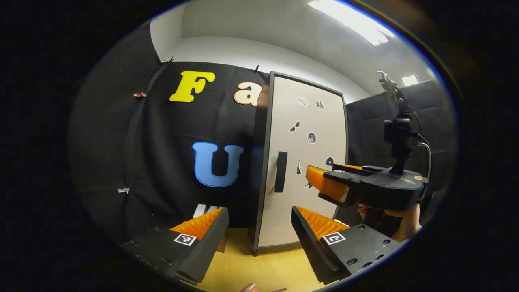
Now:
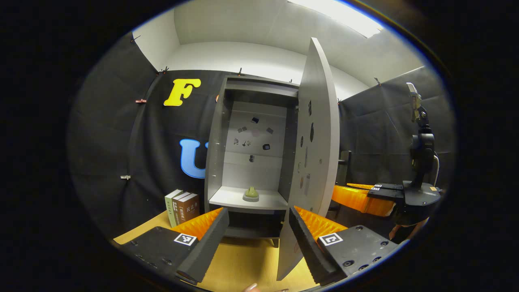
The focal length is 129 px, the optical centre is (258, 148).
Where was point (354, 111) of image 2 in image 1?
[360, 115]
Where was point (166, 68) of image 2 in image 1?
[171, 58]
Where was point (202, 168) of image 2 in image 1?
[222, 175]
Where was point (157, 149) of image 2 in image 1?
[162, 154]
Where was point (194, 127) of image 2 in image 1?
[210, 128]
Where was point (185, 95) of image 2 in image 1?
[197, 90]
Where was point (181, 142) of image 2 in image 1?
[195, 145]
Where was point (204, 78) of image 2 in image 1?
[218, 72]
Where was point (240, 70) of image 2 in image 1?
[256, 67]
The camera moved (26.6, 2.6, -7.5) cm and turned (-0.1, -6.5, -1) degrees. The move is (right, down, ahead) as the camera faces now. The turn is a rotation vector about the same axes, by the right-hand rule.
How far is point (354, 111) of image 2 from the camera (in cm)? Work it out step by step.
In image 1: (360, 115)
Lens distortion: too large to triangulate
Depth ≈ 96.8 cm
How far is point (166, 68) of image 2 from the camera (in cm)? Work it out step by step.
In image 1: (171, 58)
Lens distortion: too large to triangulate
Depth ≈ 79.0 cm
